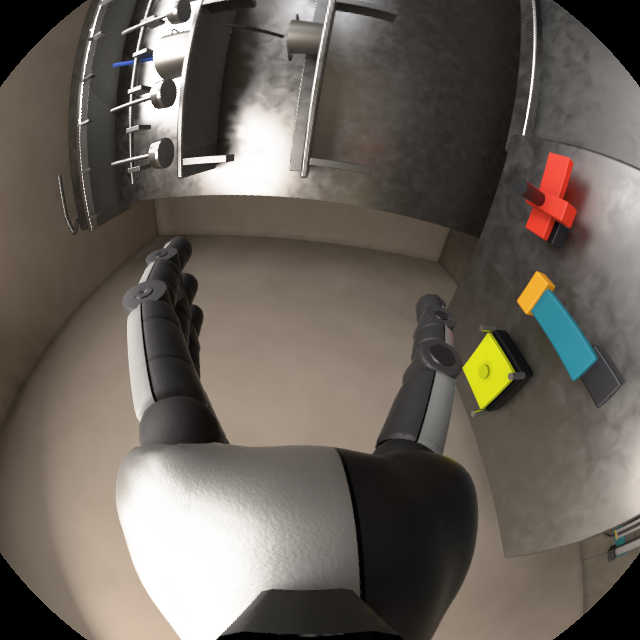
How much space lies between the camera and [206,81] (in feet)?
1.852

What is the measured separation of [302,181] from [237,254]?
3.008 ft

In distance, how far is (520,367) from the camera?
396 mm

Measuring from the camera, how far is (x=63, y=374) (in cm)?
69.9

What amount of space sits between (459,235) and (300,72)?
190.3cm

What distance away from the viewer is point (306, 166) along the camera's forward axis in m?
0.759

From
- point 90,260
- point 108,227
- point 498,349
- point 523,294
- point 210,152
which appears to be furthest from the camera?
point 108,227

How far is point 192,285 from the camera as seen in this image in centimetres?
12.0

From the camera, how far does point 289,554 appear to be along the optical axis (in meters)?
0.018

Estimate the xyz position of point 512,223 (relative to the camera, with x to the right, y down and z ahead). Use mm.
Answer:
(527, -264, 466)

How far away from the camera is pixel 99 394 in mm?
711

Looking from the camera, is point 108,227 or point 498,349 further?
point 108,227

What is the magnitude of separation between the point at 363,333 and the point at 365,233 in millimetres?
1255

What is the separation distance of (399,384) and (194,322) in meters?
1.054

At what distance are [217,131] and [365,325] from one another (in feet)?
4.445

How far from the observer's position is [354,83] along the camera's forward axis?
748 mm

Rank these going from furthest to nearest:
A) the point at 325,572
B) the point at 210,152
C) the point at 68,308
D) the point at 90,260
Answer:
the point at 90,260, the point at 68,308, the point at 210,152, the point at 325,572

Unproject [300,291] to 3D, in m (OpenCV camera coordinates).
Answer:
(-0.123, -0.180, 1.499)

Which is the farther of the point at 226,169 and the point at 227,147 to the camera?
the point at 226,169

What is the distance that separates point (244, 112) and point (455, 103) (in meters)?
1.120

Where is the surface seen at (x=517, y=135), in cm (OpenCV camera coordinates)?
(56.2, -52.5, 36.1)

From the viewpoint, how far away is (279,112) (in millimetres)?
853

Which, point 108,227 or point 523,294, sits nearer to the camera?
point 523,294
